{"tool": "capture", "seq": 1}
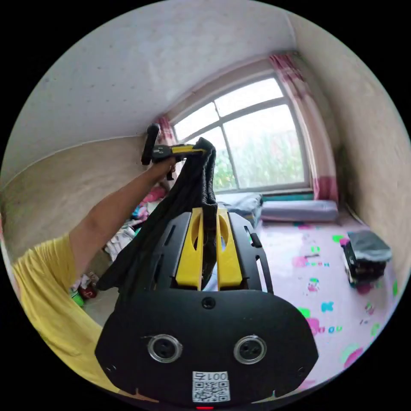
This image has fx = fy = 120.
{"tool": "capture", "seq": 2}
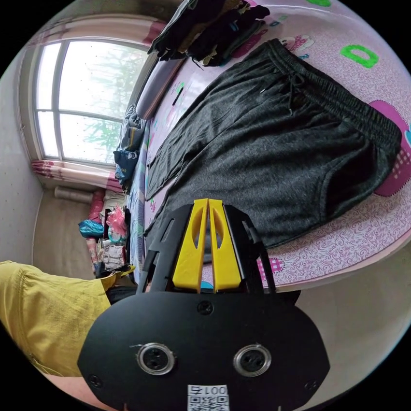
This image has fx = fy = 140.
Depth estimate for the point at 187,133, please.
50 cm
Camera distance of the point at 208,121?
38 cm
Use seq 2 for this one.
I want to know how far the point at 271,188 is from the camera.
21 cm
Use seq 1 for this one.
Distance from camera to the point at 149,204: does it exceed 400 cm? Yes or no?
no
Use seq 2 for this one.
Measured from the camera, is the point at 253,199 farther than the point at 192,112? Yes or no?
no
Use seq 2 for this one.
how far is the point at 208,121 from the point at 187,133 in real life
15 cm
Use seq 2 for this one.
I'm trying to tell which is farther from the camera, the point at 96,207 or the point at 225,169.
the point at 96,207
